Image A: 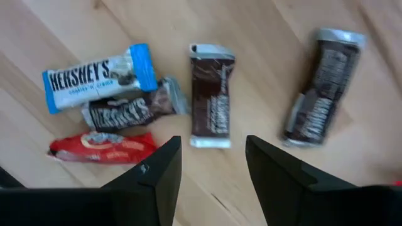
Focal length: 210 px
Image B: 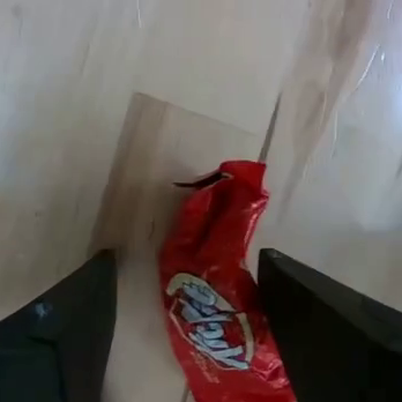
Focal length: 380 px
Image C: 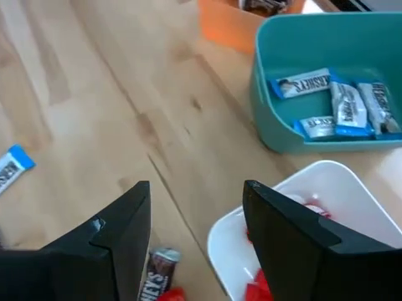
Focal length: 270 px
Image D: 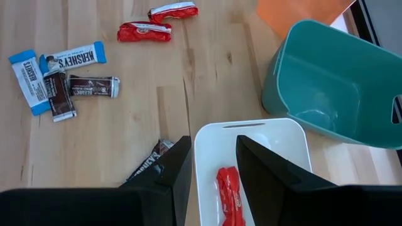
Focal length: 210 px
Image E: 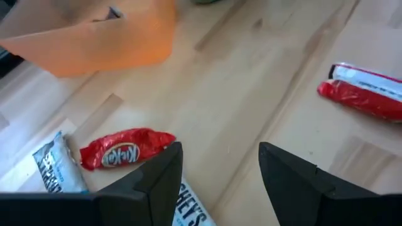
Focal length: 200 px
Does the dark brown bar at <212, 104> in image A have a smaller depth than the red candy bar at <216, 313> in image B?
no
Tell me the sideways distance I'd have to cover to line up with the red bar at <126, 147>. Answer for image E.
7.8 centimeters to the left
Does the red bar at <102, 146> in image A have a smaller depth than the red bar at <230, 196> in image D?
yes
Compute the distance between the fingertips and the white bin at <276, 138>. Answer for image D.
approx. 22.1 centimeters
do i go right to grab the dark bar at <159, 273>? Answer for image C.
no
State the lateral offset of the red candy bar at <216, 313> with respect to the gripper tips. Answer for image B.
0.3 centimeters to the right
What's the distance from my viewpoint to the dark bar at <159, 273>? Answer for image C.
approx. 25.7 centimeters
